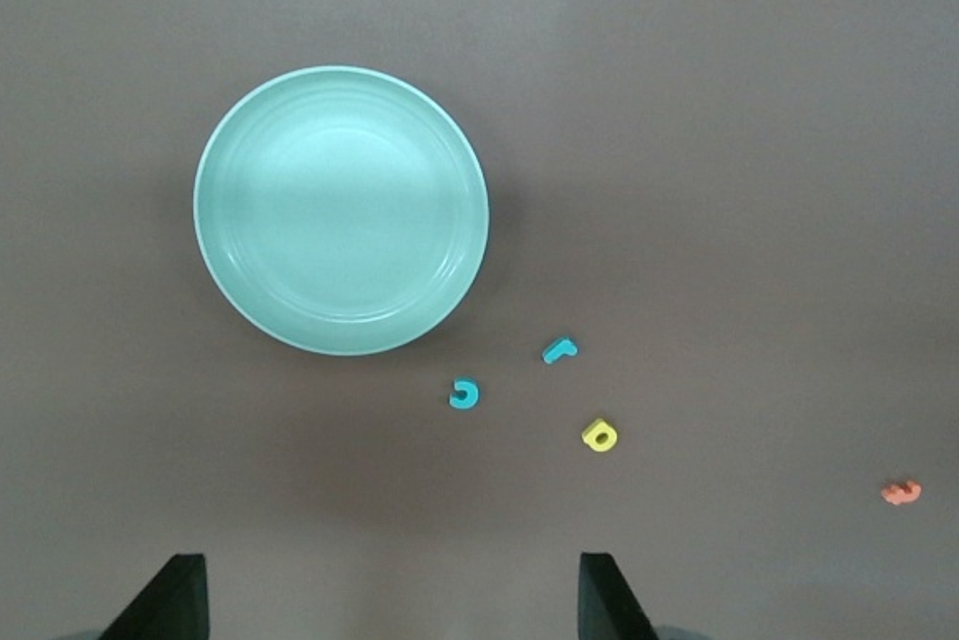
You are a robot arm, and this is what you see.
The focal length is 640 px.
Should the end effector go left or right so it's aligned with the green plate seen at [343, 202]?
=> Left.
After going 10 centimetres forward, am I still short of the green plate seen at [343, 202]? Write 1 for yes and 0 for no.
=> 1
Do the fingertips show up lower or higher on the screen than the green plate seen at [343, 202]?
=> Lower.
